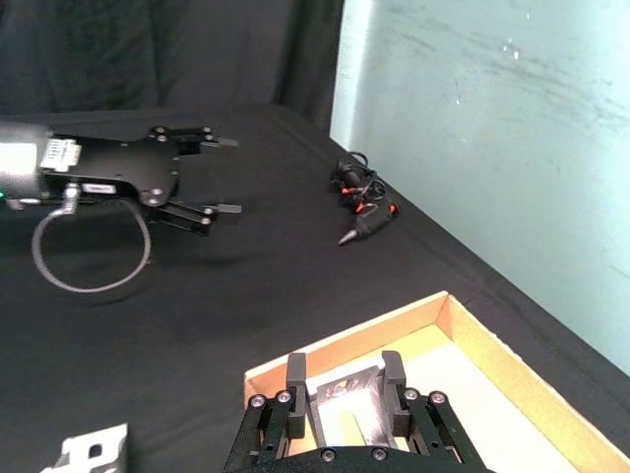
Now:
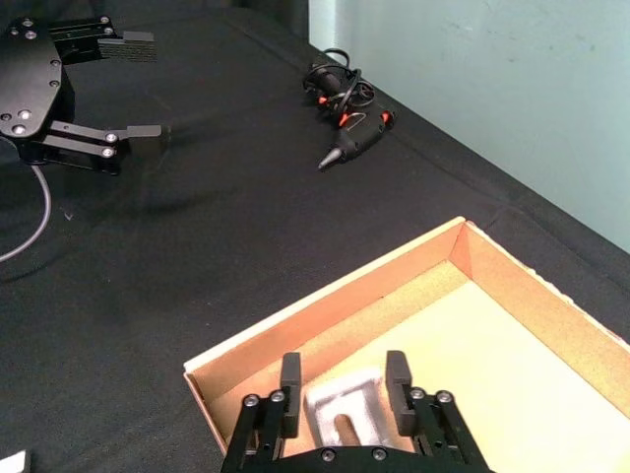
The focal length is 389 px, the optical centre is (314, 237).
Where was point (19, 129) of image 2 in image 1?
[152, 201]
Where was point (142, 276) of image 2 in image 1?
[203, 311]
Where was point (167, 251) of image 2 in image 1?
[222, 295]
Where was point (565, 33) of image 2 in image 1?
[538, 156]
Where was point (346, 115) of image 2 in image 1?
[362, 204]
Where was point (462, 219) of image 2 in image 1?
[445, 293]
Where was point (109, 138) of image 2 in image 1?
[206, 211]
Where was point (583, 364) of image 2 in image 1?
[529, 409]
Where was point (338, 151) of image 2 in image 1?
[354, 232]
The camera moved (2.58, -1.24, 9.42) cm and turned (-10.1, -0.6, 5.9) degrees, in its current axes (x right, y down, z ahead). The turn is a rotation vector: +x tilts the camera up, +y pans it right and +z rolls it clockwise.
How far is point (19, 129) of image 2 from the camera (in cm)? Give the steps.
Match in image 1: (152, 201)
Lens distortion: small
With the camera's turn undone = (152, 201) rotated by (10.1, 0.6, -5.9) degrees = (146, 148)
Disparity in x = 146 - 19 = 127 px
Pixels from centre = 146 - 314 = -168 px
Depth = (focal length × move right - pixels from centre × move ahead) / disparity = (389 × 2.58 - (-168) × 9.42) / 127 = (1003.62 - (-1582.56)) / 127 = 2586.18 / 127 = 20.4 cm
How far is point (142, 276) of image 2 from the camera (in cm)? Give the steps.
Match in image 1: (203, 311)
Lens distortion: small
With the camera's turn undone = (203, 311) rotated by (10.1, 0.6, -5.9) degrees = (214, 252)
Disparity in x = 214 - 142 = 72 px
Pixels from centre = 214 - 314 = -100 px
Depth = (focal length × move right - pixels from centre × move ahead) / disparity = (389 × 2.58 - (-100) × 9.42) / 72 = (1003.62 - (-942)) / 72 = 1945.62 / 72 = 27.0 cm
